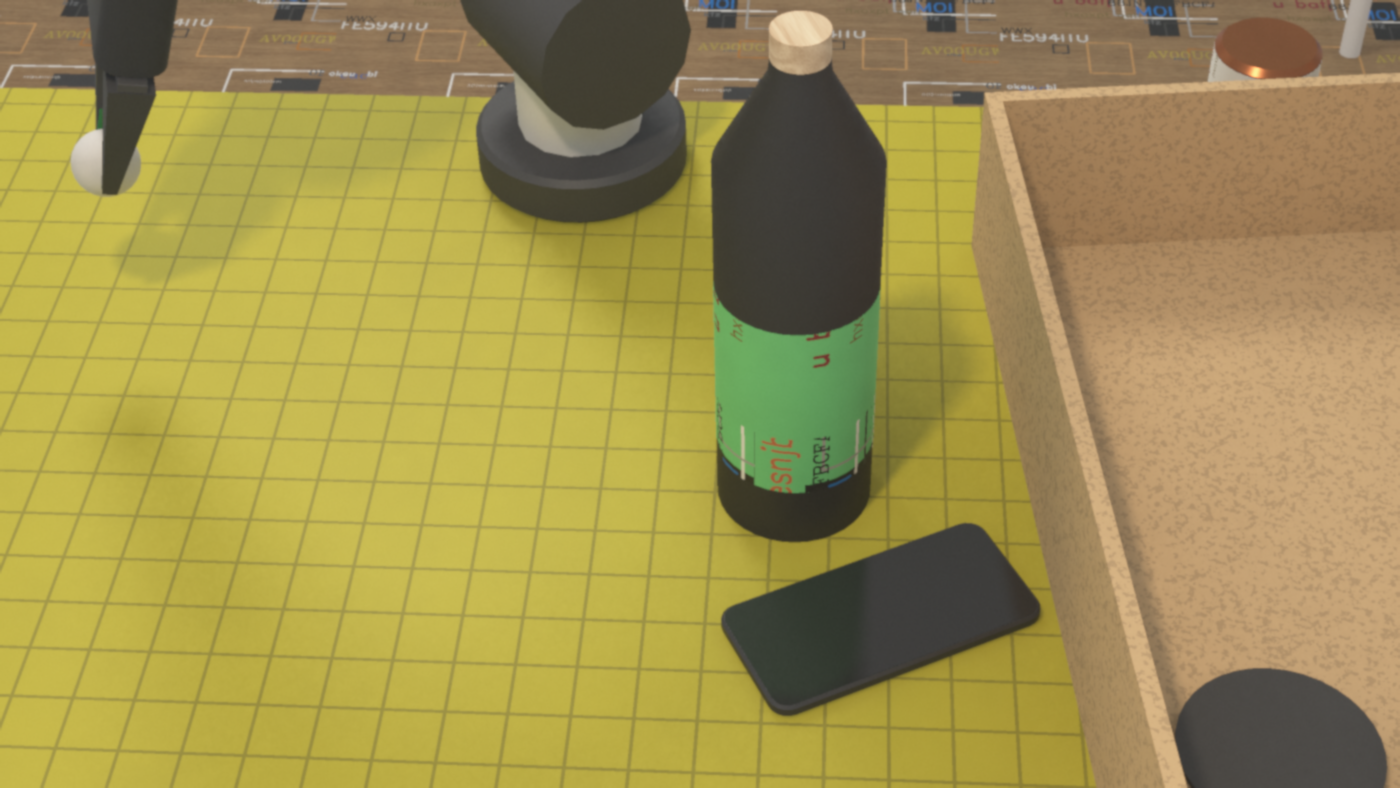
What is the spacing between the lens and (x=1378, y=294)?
133.3cm

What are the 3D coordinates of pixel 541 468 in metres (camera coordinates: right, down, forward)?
(-0.092, 0.043, 1.240)

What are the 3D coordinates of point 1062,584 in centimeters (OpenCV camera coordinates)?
(19.2, 10.1, 113.1)

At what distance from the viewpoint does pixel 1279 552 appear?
3.863 ft

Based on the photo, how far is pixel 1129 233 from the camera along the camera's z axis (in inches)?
53.87

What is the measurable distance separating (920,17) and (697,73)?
0.349 metres

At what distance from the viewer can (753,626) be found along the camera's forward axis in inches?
44.84

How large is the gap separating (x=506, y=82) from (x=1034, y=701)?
2032 mm

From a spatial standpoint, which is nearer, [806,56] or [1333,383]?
[806,56]

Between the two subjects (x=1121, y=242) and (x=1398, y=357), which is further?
(x=1121, y=242)

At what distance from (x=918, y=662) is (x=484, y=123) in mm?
515

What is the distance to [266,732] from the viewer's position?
1104mm

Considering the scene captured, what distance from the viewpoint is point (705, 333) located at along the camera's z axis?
4.341 ft

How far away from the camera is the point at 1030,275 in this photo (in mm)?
1178

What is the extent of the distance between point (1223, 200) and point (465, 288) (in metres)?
0.484

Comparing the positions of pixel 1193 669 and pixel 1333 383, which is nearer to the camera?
pixel 1193 669

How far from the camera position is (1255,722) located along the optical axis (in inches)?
42.82
